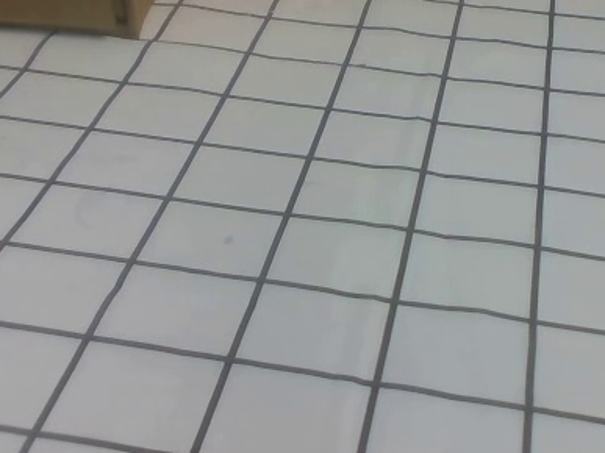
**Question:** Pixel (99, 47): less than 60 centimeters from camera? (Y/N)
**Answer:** Y

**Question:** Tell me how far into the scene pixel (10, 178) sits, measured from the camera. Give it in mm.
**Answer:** It's 380 millimeters away.

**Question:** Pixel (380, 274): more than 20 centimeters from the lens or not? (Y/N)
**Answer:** Y

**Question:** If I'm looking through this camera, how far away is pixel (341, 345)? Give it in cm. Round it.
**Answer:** Roughly 31 centimeters from the viewpoint.

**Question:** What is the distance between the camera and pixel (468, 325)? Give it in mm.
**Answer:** Maybe 312 millimeters.

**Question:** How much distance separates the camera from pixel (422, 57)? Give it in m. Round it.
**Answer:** 0.46 meters or so.

